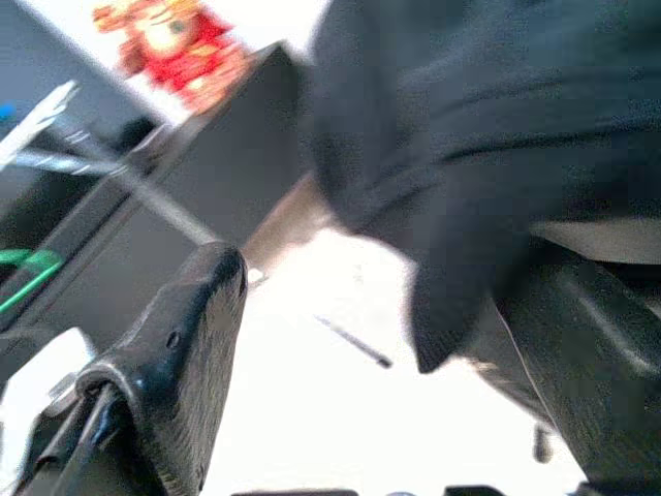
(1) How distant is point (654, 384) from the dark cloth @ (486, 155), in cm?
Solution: 4.3 cm
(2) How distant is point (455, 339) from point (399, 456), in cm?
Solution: 86.4 cm
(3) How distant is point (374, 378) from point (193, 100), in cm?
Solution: 95.7 cm
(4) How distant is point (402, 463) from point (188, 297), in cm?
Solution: 88.6 cm
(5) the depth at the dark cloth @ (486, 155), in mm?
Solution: 75 mm
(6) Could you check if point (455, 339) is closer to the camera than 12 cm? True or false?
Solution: true
